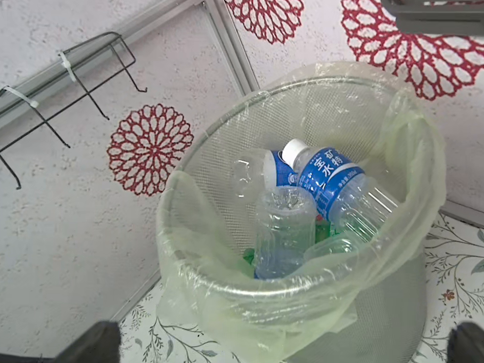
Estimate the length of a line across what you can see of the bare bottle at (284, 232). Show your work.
True size ≈ 6.0 cm
Edge pixels: (256, 231), (315, 234)
Size in the image = √((315 - 256)² + (234 - 231)²) = 59 px
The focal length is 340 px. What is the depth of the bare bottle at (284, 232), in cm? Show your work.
Depth = focal length × true size / size in the image = 340 × 6.0 / 59 = 34.6 cm
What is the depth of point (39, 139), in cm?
53.0
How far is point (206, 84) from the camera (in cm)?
72.6
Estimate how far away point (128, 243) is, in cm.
68.2
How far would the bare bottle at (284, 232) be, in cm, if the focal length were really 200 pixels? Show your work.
Depth = focal length × true size / size in the image = 200 × 6.0 / 59 = 20.3 cm
